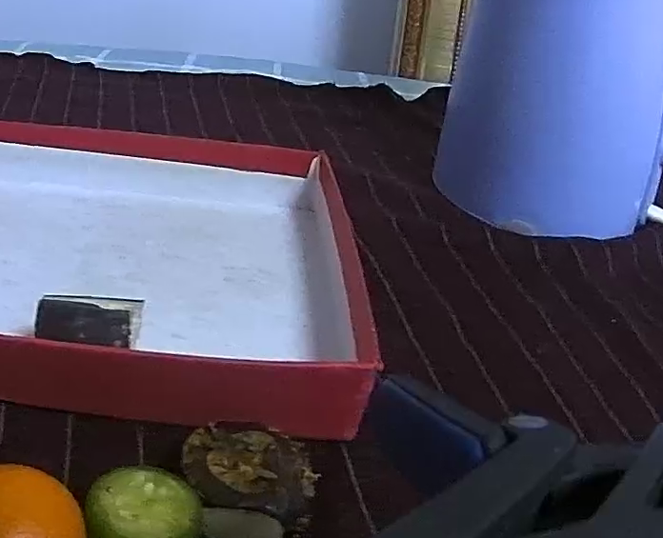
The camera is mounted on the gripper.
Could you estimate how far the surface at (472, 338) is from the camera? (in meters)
0.309 m.
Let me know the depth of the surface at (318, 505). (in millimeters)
210 mm.
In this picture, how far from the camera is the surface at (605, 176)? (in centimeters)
40.6 cm.
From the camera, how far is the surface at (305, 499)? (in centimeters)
19.4 cm.
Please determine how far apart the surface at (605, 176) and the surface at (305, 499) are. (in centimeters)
29.7 cm.
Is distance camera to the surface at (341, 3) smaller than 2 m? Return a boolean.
True
